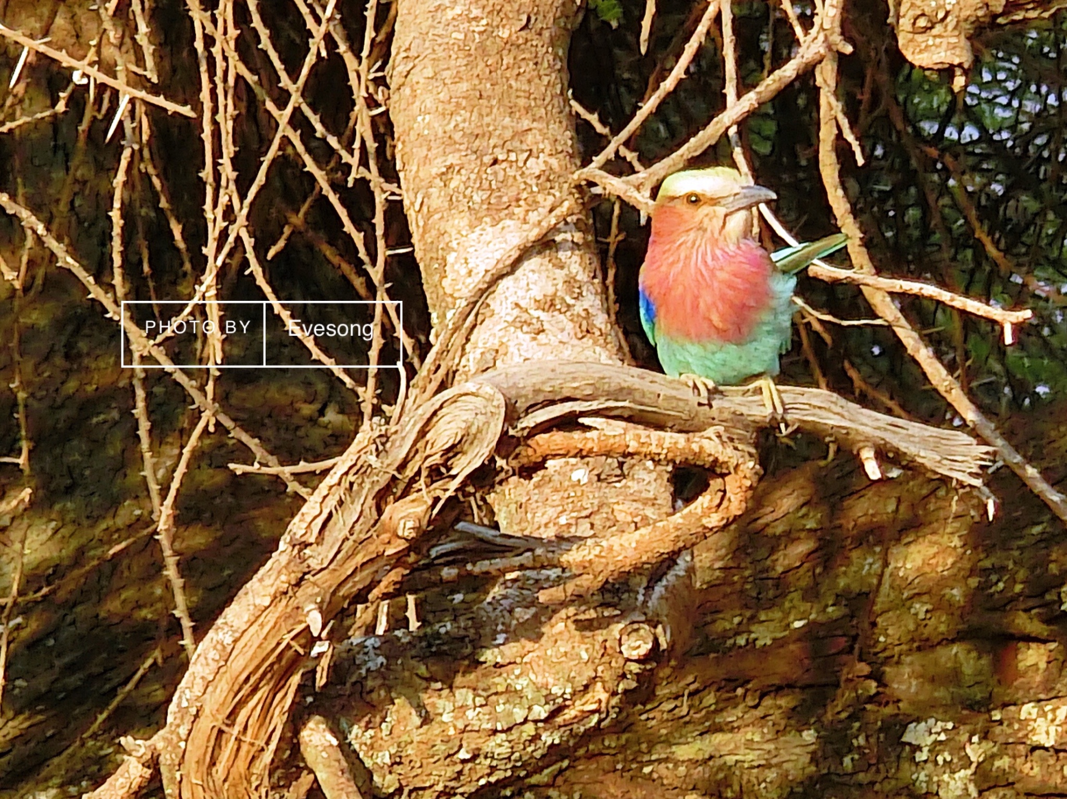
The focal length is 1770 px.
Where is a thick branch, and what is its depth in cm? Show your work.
Location: (731, 414)
Opposite edges: (479, 375), (991, 452)
Size in pixels = sqrt((991 - 479)^2 + (452 - 375)^2) = 518 px
Actual size: about 35.4 cm
Depth = focal length * actual size / size in pixels = 1770 * 35.4 / 518 = 121.0 cm
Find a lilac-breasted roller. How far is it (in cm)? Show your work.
Location: (718, 279)
Opposite edges: (707, 168), (729, 383)
Size in pixels = sqrt((729 - 707)^2 + (383 - 168)^2) = 216 px
Actual size: about 16.1 cm
Depth = focal length * actual size / size in pixels = 1770 * 16.1 / 216 = 131.9 cm
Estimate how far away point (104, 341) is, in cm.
172.1
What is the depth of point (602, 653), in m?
1.244
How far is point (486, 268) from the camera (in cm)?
142.9
